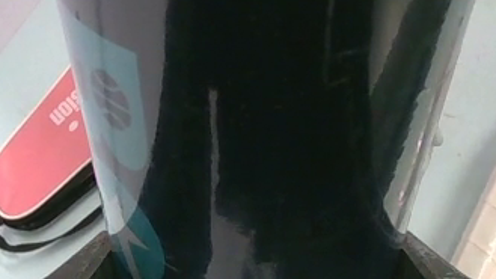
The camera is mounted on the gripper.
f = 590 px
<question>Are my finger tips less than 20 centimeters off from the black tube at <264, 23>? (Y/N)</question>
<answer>Y</answer>
